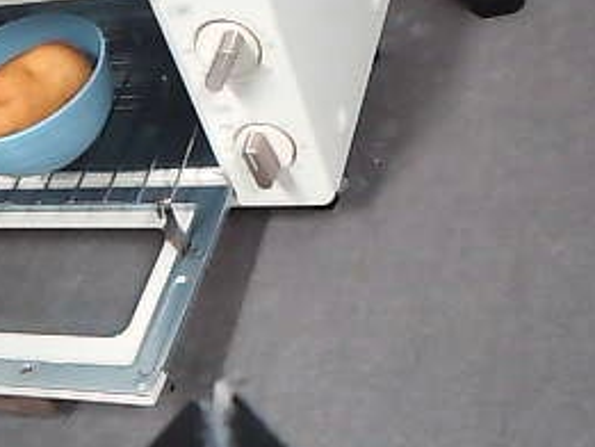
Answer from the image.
> For this image, is the camera closer to the spot at pixel (242, 7) or not, when compared with the spot at pixel (110, 163)?
yes
> For this image, is the camera closer to the spot at pixel (131, 96) or not, when compared with the spot at pixel (377, 432)?
no
> For this image, is the camera closer to the spot at pixel (493, 210) or not, when compared with the spot at pixel (235, 429)?
no
